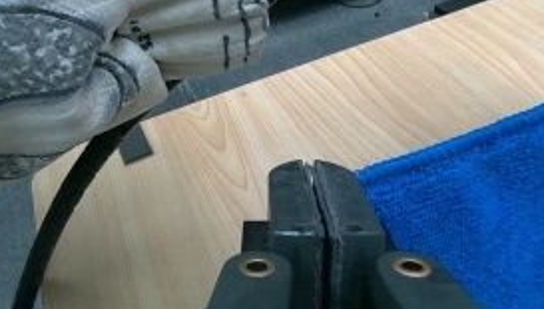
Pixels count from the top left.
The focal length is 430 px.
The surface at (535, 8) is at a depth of 0.384 m.
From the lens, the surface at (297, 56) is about 1.463 m away.
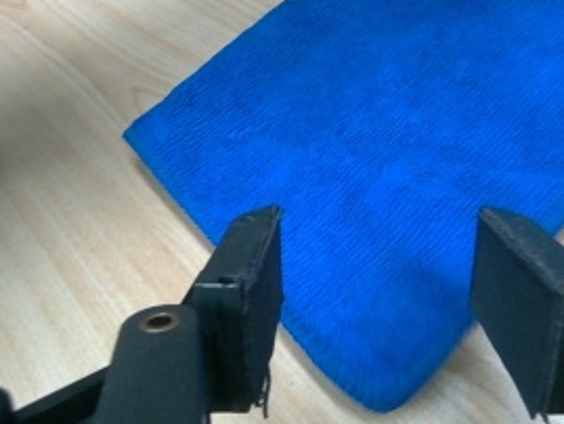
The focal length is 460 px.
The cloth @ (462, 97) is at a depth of 0.162 m.
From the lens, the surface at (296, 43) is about 0.203 m away.
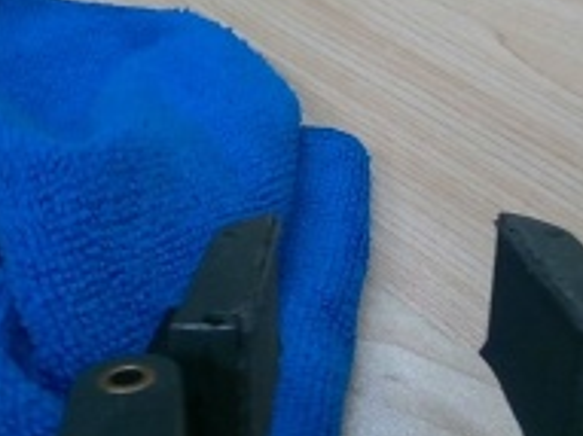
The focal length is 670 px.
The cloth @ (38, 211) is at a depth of 0.116 m.
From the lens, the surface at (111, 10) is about 0.208 m away.
